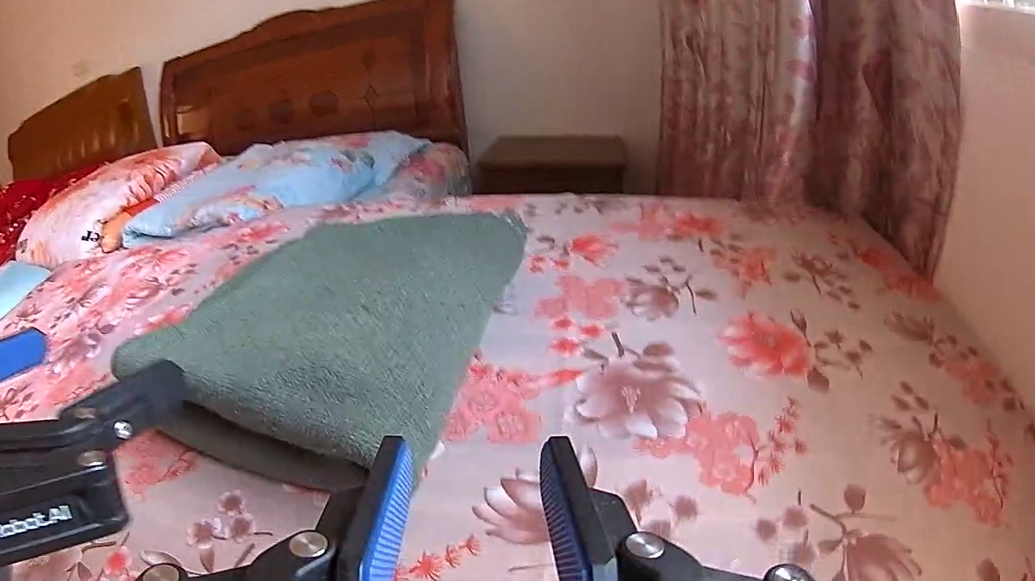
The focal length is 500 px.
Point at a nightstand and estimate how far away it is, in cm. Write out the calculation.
Location: (515, 163)
Edge pixels: (478, 164), (625, 164)
Span in the image = 625 - 478 = 147 px
Actual span ≈ 46.5 cm
Distance from the camera = focal length · actual span / span in the image = 500 · 46.5 / 147 = 158.2 cm
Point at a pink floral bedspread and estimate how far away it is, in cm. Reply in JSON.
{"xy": [771, 389], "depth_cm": 27.1}
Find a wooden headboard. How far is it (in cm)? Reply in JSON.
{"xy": [375, 64], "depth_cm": 166.1}
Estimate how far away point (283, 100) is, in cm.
178.9
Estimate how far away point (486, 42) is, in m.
1.632
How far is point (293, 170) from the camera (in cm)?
114.0
